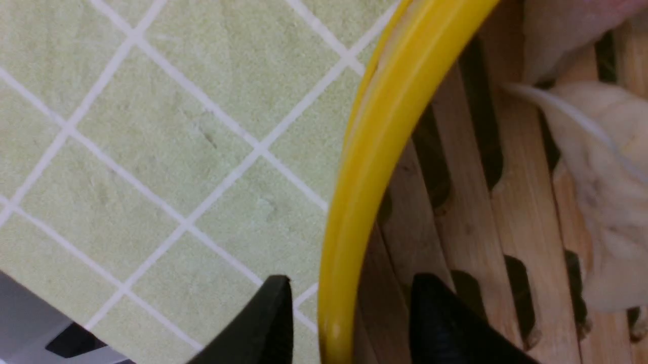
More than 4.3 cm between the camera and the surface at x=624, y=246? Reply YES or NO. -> YES
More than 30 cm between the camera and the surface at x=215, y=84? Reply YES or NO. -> NO
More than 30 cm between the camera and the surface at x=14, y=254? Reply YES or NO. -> NO
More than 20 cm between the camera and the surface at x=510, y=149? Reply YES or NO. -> NO
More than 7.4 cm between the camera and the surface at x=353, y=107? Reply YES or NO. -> YES
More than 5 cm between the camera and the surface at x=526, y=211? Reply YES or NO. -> YES
